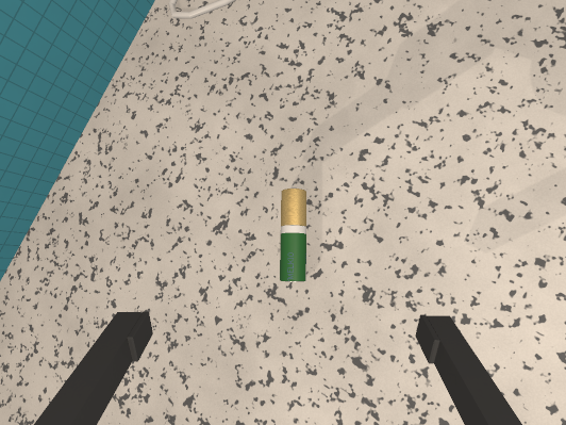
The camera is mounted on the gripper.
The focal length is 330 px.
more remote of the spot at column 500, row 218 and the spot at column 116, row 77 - the spot at column 116, row 77
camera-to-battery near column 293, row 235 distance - 17.3 centimeters
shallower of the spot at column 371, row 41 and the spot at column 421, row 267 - the spot at column 421, row 267
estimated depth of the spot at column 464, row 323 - 15.1 centimeters
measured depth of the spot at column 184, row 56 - 23.6 centimeters
